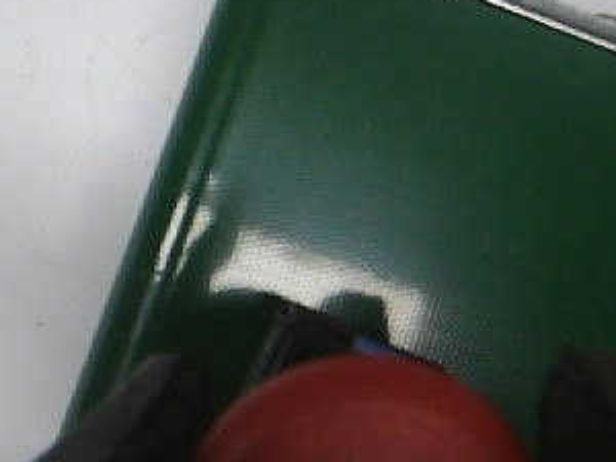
point <228, 432> camera distance:
4.3 inches
point <70, 15>–point <228, 376> distance:
4.2 inches
point <21, 120> z-depth:
9.3 inches
less depth (point <177, 327> vs point <87, 93>):
point <177, 327>
closer one (point <228, 376>, point <70, 15>):
point <228, 376>
